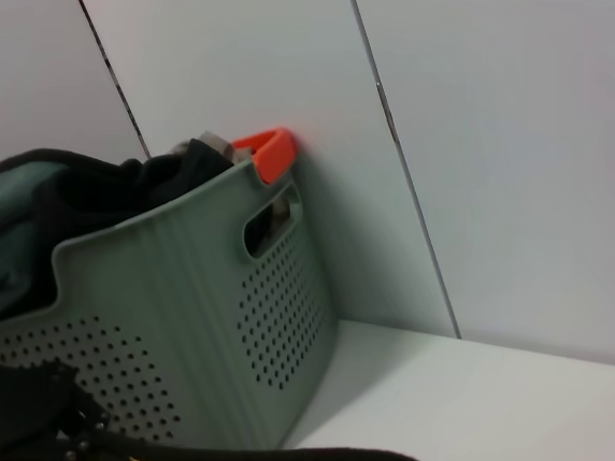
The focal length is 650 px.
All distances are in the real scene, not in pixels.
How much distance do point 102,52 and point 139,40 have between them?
0.297 ft

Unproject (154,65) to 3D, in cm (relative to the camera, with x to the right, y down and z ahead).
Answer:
(-15.6, -16.9, 67.2)

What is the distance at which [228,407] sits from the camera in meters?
0.442

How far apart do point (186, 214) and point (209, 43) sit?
0.237m

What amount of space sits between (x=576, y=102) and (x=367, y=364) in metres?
0.273

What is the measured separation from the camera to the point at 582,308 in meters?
0.416

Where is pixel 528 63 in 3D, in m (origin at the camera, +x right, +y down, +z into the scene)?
(0.122, -0.092, 0.363)

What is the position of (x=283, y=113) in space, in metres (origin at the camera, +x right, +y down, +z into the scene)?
(-0.020, -0.098, 0.549)

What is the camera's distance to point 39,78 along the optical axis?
0.710 meters

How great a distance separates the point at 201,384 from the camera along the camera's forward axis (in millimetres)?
432

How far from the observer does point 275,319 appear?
492 mm

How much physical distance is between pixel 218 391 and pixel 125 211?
135mm

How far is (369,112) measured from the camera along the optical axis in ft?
1.550

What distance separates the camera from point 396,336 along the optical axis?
0.558 m

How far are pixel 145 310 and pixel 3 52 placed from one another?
1.389 feet

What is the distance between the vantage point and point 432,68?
0.413m

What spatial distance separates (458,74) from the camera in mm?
401

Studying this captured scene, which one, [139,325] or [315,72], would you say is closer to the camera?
[139,325]

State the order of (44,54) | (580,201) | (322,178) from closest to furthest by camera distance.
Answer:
(580,201), (322,178), (44,54)

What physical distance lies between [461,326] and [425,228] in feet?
0.284

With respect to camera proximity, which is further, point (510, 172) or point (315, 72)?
point (315, 72)

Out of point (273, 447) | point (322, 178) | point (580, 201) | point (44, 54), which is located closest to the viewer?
point (580, 201)

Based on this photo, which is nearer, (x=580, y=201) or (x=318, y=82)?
(x=580, y=201)
